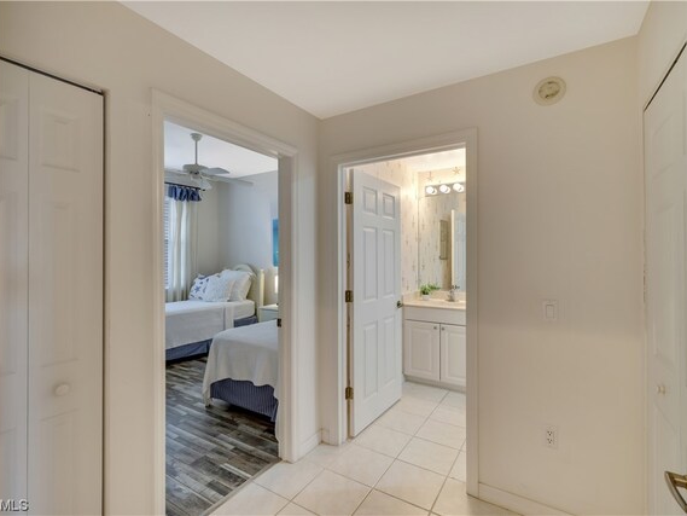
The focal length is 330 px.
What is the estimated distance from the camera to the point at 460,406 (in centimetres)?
303

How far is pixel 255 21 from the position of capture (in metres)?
1.42

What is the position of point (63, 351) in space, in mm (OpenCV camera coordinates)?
(-999, 331, 1139)

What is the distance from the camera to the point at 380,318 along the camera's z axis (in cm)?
278

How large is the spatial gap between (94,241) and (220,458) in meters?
1.76

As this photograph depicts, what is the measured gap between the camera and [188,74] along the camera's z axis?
1549 millimetres

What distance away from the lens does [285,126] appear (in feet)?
6.99

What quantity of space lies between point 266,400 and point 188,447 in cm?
62

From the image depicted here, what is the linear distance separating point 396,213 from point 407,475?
206 cm

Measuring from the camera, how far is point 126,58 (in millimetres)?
1307

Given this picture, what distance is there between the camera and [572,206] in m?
1.65

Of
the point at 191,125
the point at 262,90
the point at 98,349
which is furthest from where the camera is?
the point at 262,90

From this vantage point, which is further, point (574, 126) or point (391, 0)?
point (574, 126)

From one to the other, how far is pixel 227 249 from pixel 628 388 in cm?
557

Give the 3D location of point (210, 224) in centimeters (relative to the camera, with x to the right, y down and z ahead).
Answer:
(-240, -61, 583)

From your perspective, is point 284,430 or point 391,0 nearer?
point 391,0

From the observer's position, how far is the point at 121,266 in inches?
50.4

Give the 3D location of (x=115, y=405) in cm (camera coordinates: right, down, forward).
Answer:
(-90, 58, 126)

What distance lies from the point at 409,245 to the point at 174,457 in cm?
299

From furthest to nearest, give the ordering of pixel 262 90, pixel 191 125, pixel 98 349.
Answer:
pixel 262 90, pixel 191 125, pixel 98 349

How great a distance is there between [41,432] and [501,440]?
6.80ft

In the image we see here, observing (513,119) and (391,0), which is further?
(513,119)

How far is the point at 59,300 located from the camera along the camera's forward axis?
1127 mm
